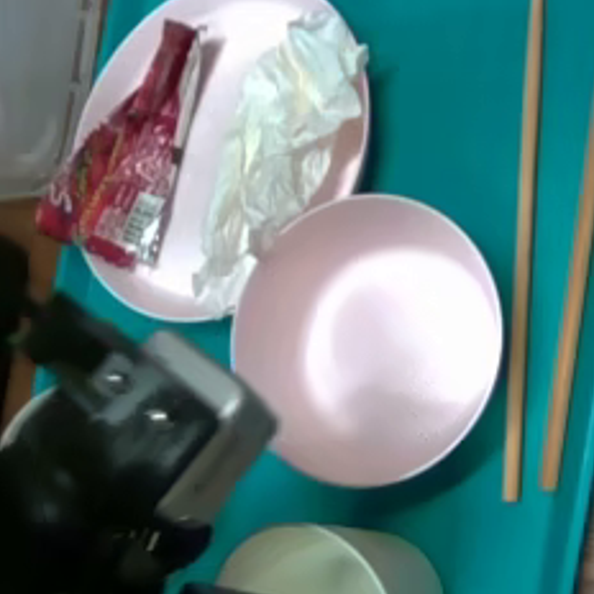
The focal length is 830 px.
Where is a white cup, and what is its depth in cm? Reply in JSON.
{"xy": [359, 585], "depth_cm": 29.8}
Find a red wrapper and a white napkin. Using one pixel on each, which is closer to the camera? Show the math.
Red wrapper: pixel (103, 211), depth ~ 45.3 cm
White napkin: pixel (303, 101), depth ~ 38.5 cm
Depths: 38.5 < 45.3
Closer: white napkin
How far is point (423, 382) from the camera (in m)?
0.36
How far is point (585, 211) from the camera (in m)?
0.34
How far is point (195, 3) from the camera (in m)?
0.45
